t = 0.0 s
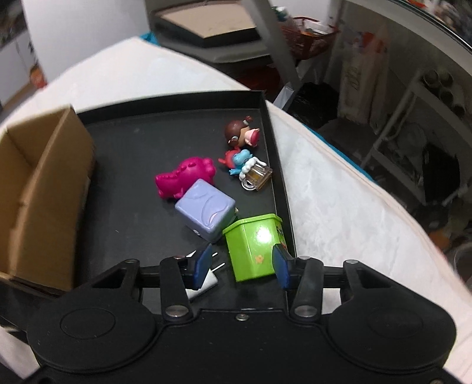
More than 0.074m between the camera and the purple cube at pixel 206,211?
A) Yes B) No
A)
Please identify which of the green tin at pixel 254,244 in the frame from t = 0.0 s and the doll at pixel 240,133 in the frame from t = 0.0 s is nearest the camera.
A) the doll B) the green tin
B)
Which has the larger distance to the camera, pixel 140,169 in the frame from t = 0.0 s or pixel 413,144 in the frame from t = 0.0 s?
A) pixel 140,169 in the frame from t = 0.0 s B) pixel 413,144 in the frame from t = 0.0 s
B)
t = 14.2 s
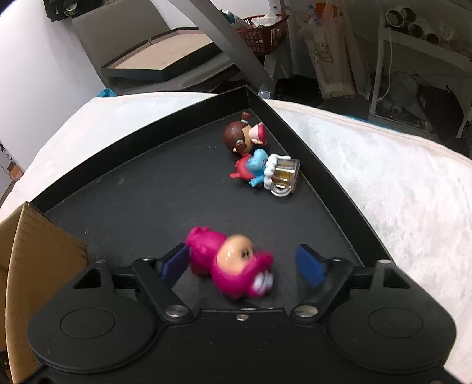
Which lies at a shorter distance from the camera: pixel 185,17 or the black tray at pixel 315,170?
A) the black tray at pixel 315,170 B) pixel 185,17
A)
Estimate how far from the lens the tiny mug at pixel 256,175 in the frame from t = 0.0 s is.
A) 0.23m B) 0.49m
A)
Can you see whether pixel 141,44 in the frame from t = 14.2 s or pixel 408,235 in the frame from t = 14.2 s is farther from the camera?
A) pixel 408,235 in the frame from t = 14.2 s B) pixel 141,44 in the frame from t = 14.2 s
B)
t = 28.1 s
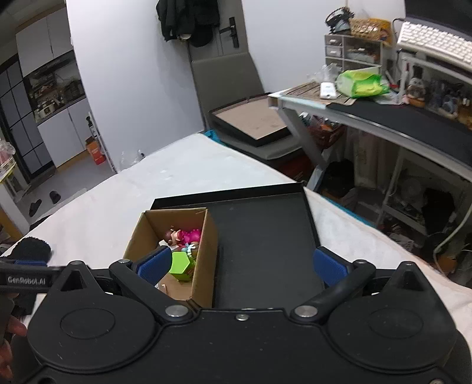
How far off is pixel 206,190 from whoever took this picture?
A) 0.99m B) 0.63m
B)
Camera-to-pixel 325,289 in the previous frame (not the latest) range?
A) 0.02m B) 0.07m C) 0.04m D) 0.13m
B)
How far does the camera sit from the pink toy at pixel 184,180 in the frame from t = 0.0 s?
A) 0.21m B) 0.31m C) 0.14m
A)
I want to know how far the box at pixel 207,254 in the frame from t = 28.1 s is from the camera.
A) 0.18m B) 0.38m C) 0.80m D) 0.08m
B)
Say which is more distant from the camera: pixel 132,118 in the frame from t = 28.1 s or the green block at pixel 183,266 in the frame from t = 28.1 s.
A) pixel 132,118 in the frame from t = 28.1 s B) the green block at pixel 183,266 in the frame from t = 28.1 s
A)
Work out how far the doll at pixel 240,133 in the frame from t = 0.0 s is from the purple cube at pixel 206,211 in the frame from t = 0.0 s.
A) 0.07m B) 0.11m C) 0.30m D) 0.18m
B)
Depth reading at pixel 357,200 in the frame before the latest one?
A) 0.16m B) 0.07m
A)
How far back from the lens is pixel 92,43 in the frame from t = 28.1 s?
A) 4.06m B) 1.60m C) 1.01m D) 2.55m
C)
